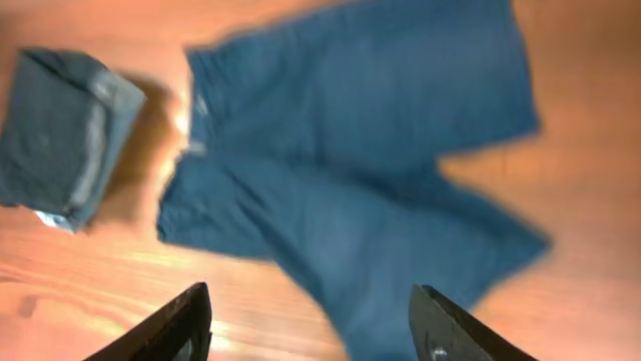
lateral correction for the fabric at 379,85 (centimetres) = right by 8
remaining stroke from the jaw tips to the fabric at 379,85 (centimetres) = 40
